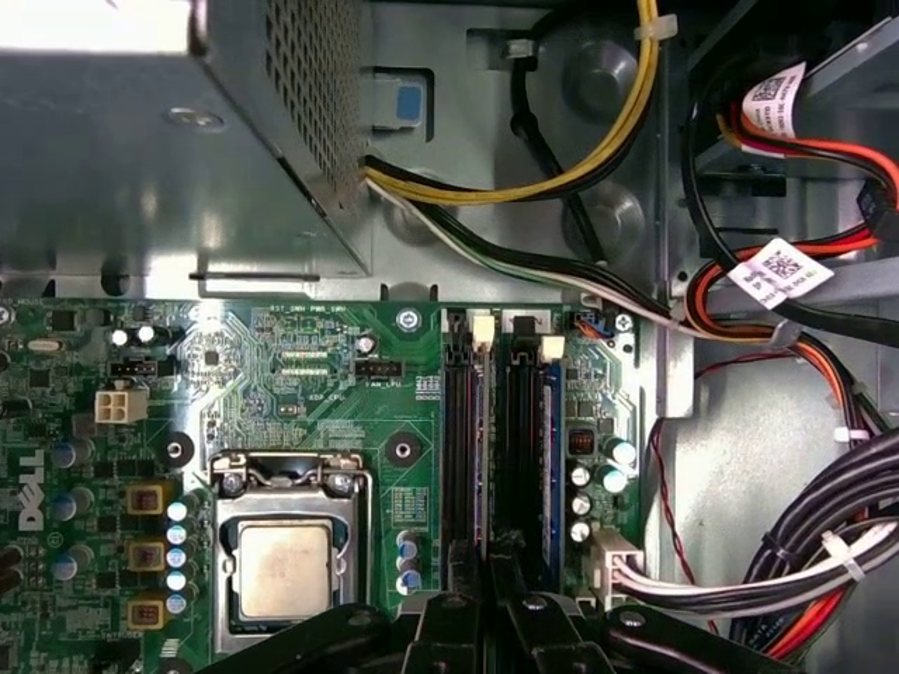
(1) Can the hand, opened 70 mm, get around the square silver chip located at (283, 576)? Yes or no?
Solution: Yes.
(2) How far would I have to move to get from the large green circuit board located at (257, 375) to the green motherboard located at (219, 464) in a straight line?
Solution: Approximately 31 mm.
